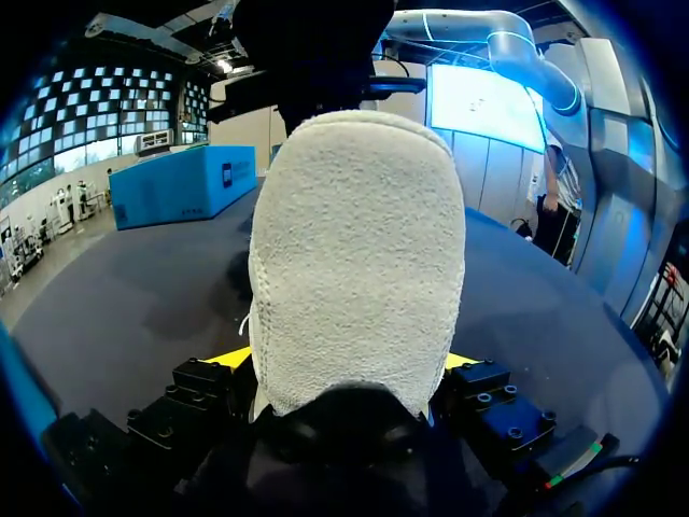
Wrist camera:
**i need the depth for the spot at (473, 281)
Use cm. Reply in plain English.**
I'd say 22.0 cm.

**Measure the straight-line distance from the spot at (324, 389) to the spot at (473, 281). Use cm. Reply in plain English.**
Around 22.0 cm.

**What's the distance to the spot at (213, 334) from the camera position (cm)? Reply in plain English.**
That's 14.1 cm.

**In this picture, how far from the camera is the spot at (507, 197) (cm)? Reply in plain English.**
It's about 210.7 cm away.

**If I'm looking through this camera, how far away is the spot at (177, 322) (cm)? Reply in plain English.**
14.4 cm.

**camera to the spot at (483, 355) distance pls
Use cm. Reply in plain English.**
13.0 cm or so.

